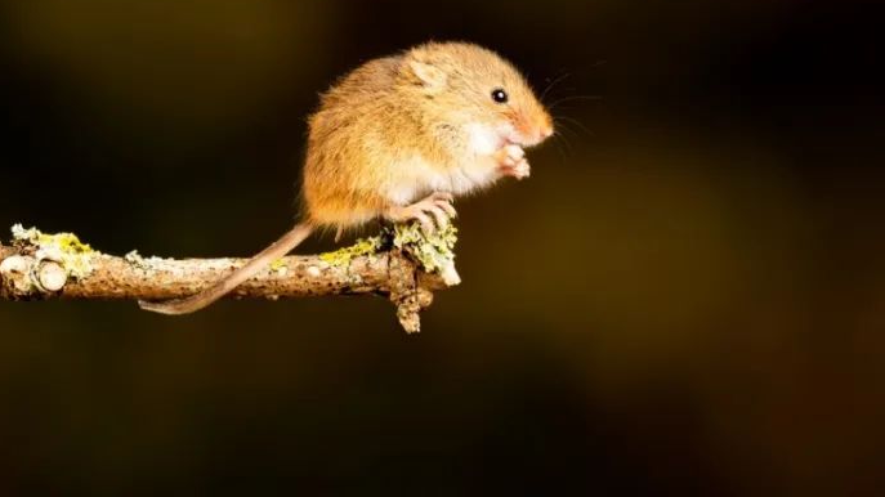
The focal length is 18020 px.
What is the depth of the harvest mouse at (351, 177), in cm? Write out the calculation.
Endpoints: (138, 304), (523, 76)
Physical span ≈ 7.3 cm
Span in the image = √((523 − 138)² + (304 − 76)²) = 447 px
Distance from the camera = focal length × physical span ÷ span in the image = 18020 × 7.3 ÷ 447 = 294.3 cm
